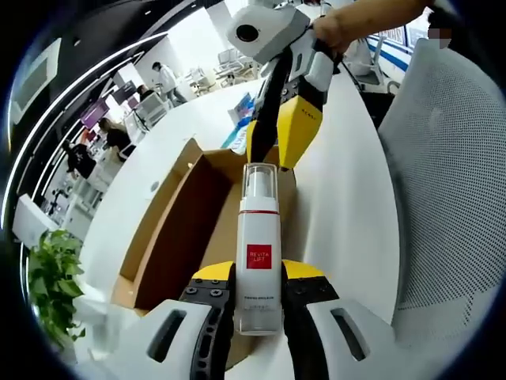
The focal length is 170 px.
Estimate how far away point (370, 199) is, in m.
0.226
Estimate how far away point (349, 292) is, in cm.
16.3
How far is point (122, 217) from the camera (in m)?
0.433
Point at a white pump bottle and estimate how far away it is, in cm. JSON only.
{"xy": [258, 253], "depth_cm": 9.3}
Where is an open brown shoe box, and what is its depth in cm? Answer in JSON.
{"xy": [174, 229], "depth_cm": 22.4}
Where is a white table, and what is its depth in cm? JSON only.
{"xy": [348, 205], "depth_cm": 23.5}
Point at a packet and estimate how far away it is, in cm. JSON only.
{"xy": [239, 127], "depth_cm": 40.2}
